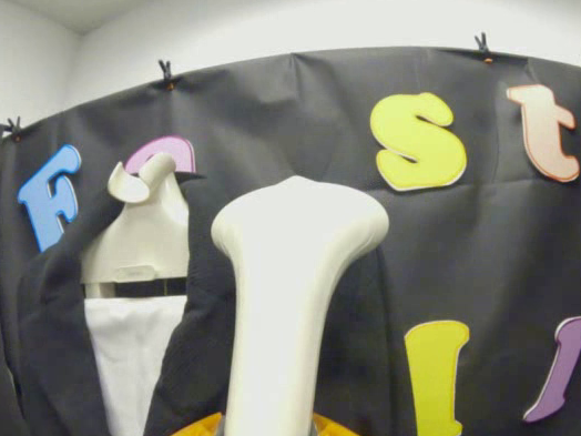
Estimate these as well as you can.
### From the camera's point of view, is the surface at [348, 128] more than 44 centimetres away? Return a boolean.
True

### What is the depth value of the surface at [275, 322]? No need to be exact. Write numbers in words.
Twelve centimetres.

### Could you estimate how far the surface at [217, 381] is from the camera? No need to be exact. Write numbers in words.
Twenty-two centimetres.

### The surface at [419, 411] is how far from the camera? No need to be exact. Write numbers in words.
Fifty-seven centimetres.

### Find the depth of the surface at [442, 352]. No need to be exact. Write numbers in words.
Fifty-nine centimetres.

